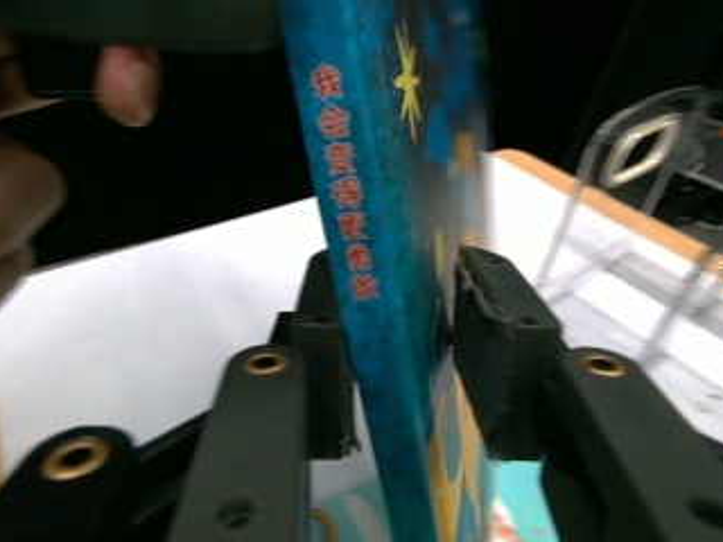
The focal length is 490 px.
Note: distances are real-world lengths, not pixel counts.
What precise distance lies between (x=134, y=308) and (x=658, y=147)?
1.258 feet

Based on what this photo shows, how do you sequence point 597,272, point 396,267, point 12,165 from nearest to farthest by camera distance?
point 396,267
point 12,165
point 597,272

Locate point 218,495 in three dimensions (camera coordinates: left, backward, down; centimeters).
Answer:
(1.4, -4.9, 2.2)

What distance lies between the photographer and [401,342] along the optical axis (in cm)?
7.4

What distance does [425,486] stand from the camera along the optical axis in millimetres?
84

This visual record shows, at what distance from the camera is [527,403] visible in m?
0.078

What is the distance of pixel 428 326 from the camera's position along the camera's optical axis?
0.284ft

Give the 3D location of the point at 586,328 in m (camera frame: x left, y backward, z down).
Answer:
(-0.160, -0.347, 0.041)

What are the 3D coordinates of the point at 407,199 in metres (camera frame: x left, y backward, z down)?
(-0.007, -0.076, -0.011)

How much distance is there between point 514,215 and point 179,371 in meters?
0.329

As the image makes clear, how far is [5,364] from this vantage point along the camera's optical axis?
292 millimetres

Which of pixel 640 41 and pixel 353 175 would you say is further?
pixel 640 41

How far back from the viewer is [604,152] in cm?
28.9

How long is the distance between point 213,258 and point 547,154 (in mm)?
1279

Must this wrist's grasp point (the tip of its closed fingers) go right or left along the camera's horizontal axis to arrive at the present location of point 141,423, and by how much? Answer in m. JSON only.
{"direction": "left", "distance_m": 0.130}

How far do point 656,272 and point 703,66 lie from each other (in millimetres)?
1203

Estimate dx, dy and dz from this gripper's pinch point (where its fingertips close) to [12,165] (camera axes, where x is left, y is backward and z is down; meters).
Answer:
(0.099, -0.013, -0.033)

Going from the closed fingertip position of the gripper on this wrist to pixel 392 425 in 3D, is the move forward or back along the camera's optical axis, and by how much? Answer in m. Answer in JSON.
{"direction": "back", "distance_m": 0.032}

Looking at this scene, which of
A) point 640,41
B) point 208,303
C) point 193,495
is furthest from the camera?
point 640,41

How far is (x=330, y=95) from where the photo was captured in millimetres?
63

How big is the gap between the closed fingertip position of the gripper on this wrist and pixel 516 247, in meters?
0.339

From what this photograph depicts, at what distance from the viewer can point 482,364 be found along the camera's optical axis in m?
0.086

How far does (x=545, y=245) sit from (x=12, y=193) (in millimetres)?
397

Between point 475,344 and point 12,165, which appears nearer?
point 475,344

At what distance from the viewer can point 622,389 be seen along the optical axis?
6.5 cm

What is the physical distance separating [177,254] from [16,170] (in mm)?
266

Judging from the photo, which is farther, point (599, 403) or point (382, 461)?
point (382, 461)
